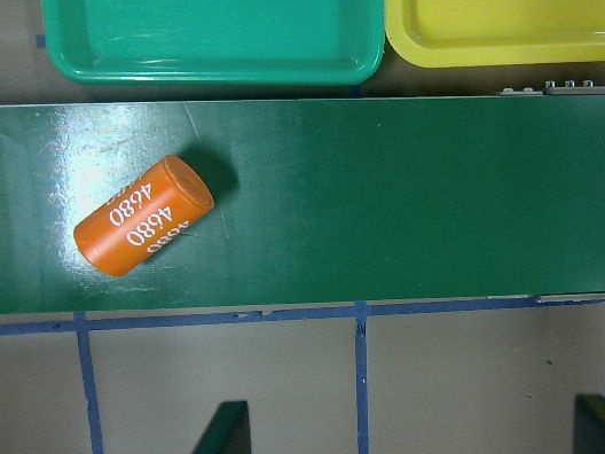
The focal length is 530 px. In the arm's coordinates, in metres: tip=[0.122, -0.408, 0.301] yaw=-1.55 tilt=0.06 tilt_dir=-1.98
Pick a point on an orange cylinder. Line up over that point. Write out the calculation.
Orange cylinder: pixel (169, 197)
Going straight down, the gripper lands at: (367, 253)
Error right in the picture ≈ -0.130 m
Error up in the picture ≈ 0.049 m
Picture right, in the arm's axes = (cos(yaw), sin(yaw)) = (cos(-1.55), sin(-1.55)) = (0.021, -1.000)
Picture up, in the arm's axes = (-sin(yaw), cos(yaw)) = (1.000, 0.021)
Move = error right × picture right + error up × picture up = -0.130 × (0.021, -1.000) + 0.049 × (1.000, 0.021) = (0.046, 0.131) m
Target = tip + move = (0.122, -0.408) + (0.046, 0.131) = (0.168, -0.277) m
Length of the move = √(0.046² + 0.131²) = 0.139 m
Lined up before the move (within 0.02 m)? 0.139 ≥ 0.02, so no
